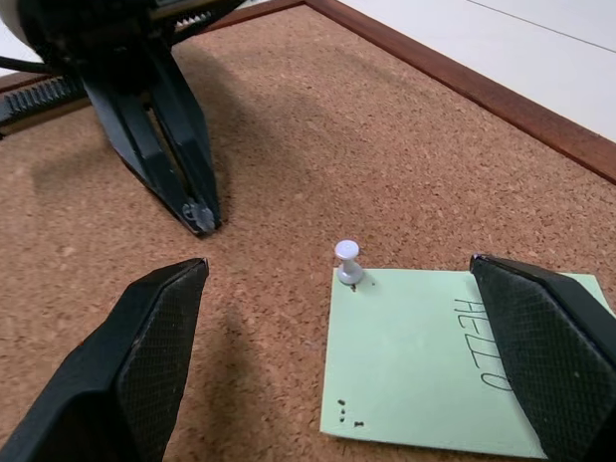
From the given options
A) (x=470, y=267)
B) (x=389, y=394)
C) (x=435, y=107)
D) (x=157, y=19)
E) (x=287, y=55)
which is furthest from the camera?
(x=287, y=55)

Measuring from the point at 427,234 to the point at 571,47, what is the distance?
0.179 m

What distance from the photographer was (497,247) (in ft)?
0.409

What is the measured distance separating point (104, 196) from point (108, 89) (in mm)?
43

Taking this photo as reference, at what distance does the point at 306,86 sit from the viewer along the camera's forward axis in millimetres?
202

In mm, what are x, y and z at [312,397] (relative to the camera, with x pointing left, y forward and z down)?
(-1, 98, 42)

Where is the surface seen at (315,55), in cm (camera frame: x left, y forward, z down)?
(-0.4, 22.5, -10.1)

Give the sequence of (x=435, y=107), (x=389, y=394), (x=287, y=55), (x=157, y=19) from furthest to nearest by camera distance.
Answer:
(x=287, y=55) > (x=435, y=107) > (x=157, y=19) > (x=389, y=394)

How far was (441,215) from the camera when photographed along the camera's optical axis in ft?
0.445

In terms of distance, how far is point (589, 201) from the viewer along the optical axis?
13.5 centimetres

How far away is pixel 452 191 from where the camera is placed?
14.3cm

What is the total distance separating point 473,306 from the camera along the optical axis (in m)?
0.111

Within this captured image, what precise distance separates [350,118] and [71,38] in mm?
112

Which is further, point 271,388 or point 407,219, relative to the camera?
point 407,219

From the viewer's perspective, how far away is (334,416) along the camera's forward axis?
0.308 ft

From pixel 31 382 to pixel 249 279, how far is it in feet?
0.217

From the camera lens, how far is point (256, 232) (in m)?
0.136

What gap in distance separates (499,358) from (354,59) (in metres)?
0.176

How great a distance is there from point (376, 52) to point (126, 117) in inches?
5.85

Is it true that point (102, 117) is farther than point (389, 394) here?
Yes

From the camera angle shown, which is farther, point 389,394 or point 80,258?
point 80,258

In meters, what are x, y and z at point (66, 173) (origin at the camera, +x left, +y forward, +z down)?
(0.105, 0.168, -0.025)

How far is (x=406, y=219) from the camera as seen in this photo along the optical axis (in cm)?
13.5
